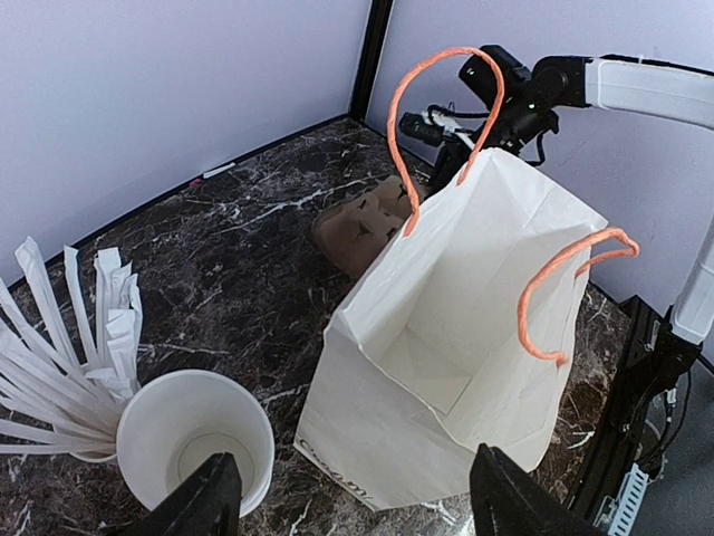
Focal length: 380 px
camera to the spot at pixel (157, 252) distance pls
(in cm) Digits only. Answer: 48.7
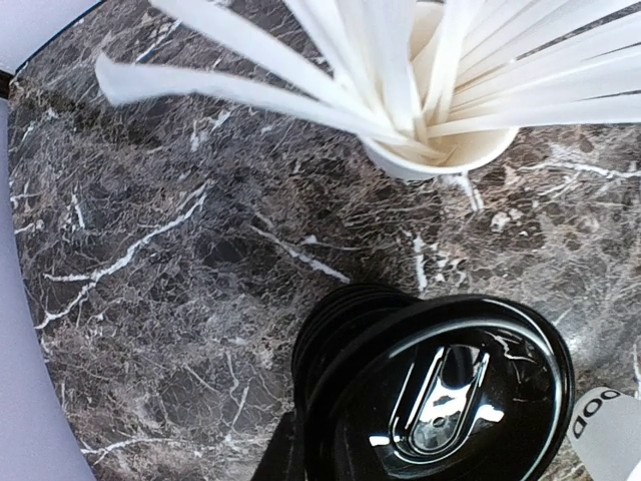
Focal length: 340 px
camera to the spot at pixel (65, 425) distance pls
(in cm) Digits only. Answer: 30.5
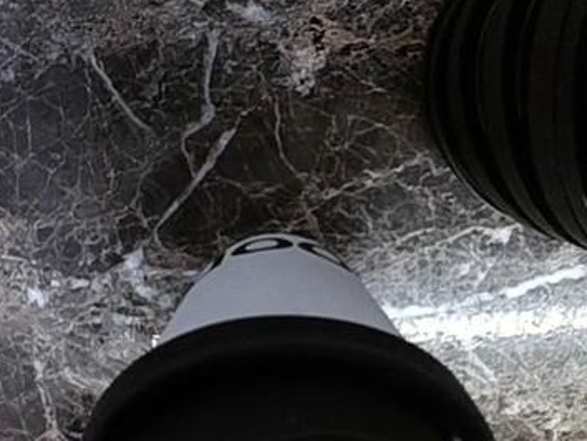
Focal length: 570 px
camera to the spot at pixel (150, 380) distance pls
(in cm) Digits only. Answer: 8.8
